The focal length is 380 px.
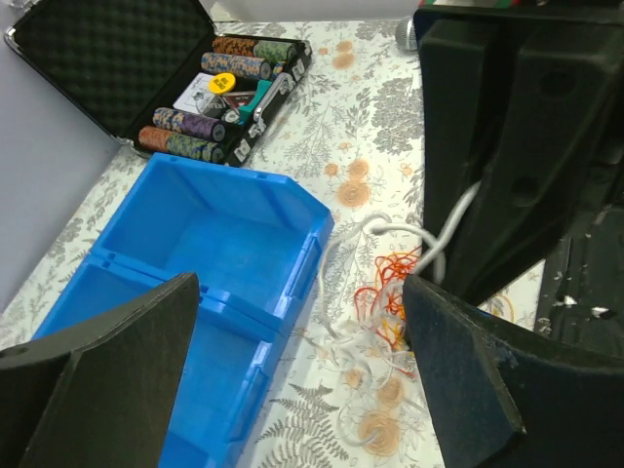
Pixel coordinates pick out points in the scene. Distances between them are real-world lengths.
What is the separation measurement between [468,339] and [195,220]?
0.517 metres

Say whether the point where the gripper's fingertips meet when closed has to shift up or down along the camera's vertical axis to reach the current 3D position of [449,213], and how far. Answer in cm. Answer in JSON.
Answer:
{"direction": "up", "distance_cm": 2.7}

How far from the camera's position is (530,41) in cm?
10.0

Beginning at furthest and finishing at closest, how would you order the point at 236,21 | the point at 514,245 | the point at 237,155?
the point at 236,21
the point at 237,155
the point at 514,245

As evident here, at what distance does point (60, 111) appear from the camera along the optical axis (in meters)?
0.605

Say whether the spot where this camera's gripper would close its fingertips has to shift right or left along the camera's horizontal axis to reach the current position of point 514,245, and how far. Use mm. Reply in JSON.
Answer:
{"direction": "right", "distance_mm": 76}

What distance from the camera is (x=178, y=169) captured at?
0.485 m

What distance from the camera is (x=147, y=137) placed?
630 millimetres

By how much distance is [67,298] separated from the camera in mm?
420

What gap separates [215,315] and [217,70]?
0.498m

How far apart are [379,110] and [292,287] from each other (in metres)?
0.321

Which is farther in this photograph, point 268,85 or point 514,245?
point 268,85

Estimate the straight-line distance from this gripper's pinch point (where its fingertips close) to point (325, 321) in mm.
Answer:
304

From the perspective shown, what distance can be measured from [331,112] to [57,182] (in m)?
0.464

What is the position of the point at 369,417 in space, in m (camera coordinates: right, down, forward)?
(0.065, 0.181, 0.382)

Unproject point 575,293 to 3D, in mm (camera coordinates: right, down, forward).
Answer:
(278, 58, 388)

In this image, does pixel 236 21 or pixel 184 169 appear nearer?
pixel 184 169

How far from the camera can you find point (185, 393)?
0.443 metres

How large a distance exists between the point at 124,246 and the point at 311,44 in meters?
0.496

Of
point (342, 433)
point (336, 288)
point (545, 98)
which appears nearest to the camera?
point (545, 98)

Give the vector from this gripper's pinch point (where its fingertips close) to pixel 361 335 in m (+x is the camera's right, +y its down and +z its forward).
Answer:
(0.064, 0.091, 0.273)

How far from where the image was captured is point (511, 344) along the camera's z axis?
80 mm

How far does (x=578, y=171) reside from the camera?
0.114m

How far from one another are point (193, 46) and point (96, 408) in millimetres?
771

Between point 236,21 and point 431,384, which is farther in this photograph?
point 236,21

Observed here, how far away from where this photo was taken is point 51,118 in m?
0.595

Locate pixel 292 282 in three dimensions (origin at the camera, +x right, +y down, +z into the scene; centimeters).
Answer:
(-1.3, 4.8, 41.5)
